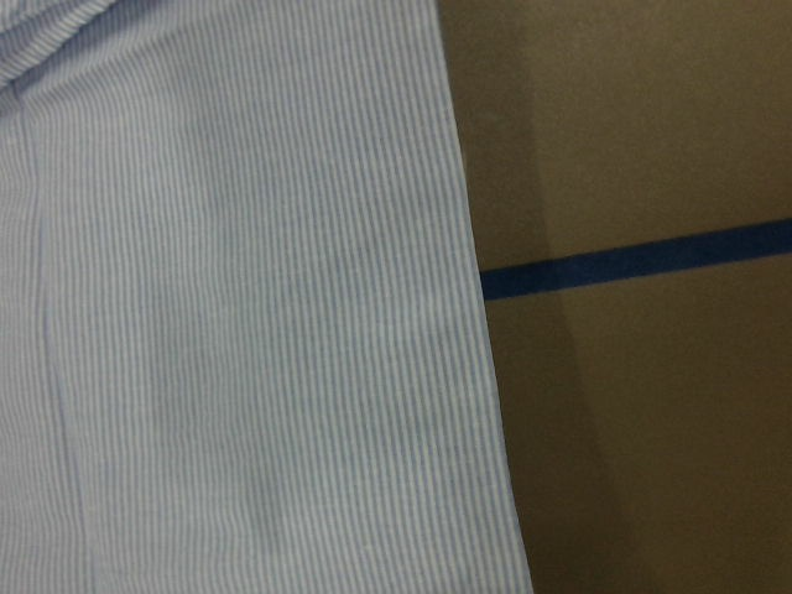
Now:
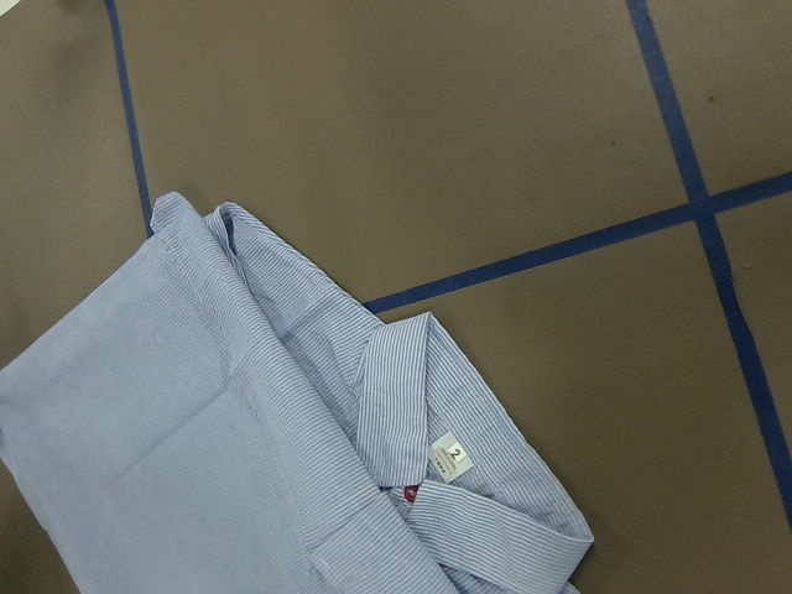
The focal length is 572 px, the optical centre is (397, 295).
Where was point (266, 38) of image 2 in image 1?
out of view
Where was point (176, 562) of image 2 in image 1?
out of view
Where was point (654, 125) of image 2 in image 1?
out of view
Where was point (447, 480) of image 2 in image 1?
out of view
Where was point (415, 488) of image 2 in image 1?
out of view
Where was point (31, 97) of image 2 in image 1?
out of view
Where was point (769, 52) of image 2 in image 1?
out of view
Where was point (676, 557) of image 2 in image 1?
out of view
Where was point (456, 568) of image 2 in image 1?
out of view
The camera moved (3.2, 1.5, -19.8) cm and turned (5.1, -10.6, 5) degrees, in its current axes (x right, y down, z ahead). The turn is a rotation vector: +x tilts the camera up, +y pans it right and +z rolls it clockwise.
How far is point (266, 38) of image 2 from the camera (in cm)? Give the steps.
In image 1: out of view, so can't triangulate
Depth ~ 44.0 cm
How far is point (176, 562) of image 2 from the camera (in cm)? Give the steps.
In image 1: out of view, so can't triangulate
Depth ~ 44.1 cm
